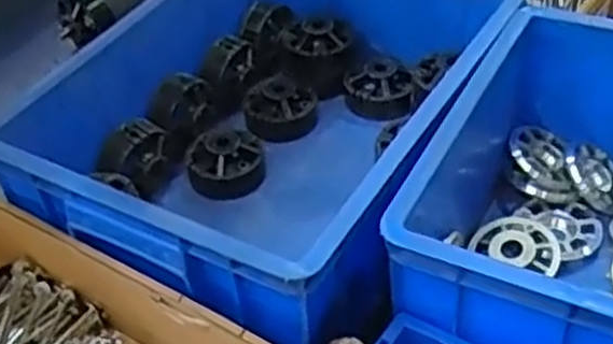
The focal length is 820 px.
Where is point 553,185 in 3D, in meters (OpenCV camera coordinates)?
(0.214, 0.012, 0.718)

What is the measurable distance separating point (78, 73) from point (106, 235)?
0.165m

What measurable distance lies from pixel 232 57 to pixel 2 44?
41.9 centimetres

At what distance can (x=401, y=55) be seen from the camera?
824 mm

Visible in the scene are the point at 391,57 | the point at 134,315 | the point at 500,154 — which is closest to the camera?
the point at 134,315

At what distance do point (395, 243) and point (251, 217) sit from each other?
268 millimetres

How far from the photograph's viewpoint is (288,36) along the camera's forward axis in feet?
2.779

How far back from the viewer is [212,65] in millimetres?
804

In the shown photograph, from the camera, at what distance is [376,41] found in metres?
0.835

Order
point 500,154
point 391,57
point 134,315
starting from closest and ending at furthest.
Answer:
point 134,315, point 500,154, point 391,57

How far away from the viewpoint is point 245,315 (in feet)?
1.898

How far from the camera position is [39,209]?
62.8cm

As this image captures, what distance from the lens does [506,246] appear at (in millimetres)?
661

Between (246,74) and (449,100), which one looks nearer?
(449,100)

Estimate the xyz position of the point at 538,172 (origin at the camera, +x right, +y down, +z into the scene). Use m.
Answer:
(0.202, 0.001, 0.722)

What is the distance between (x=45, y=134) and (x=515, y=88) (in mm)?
398

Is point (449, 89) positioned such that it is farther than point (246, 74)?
No

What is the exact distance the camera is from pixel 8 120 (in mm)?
631

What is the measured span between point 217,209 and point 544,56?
1.062ft

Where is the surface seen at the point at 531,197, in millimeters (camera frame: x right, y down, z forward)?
(197, 22, 722)

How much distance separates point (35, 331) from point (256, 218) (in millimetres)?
233

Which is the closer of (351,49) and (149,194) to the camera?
(149,194)

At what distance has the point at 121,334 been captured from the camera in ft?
2.014
